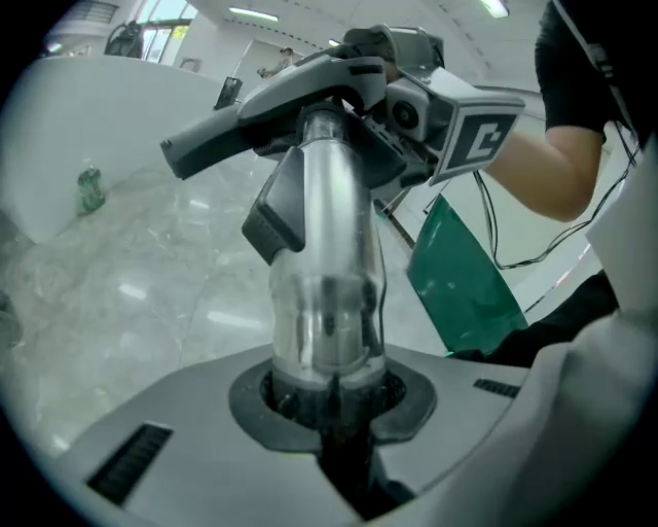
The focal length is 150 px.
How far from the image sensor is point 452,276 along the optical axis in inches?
35.21

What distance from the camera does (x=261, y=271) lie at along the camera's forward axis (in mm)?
531

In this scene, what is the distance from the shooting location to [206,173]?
2.376ft

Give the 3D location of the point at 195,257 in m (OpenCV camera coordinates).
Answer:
(-0.431, -0.008, 0.418)

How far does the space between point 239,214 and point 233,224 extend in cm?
8.5

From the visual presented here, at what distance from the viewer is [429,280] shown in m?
1.02

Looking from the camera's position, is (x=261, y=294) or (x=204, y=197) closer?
(x=261, y=294)

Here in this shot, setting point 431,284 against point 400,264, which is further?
point 400,264

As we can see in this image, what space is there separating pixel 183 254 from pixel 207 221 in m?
0.19

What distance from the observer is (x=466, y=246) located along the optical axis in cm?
82.6

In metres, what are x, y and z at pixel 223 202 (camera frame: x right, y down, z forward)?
(-0.510, -0.284, 0.651)

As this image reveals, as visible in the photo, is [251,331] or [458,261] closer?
[251,331]

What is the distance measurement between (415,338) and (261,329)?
30.27 inches

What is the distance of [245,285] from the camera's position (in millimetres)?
461

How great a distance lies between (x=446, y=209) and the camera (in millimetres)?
923

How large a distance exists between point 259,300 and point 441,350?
1070mm

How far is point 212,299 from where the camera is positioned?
1.236 ft
